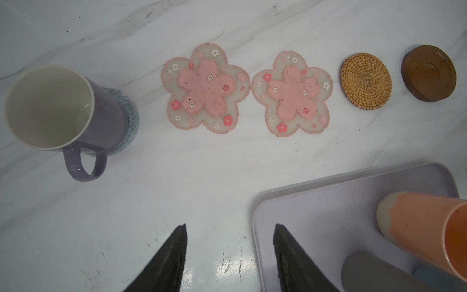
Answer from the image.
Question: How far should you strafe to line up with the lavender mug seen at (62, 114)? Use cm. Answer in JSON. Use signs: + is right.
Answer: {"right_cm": -23.2}

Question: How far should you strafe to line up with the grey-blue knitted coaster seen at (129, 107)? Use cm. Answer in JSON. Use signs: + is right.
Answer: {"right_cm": -16.7}

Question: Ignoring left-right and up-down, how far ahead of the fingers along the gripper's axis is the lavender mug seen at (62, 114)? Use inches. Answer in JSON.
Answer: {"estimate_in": 6.1}

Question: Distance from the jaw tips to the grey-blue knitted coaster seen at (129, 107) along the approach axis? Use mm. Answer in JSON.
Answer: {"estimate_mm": 201}

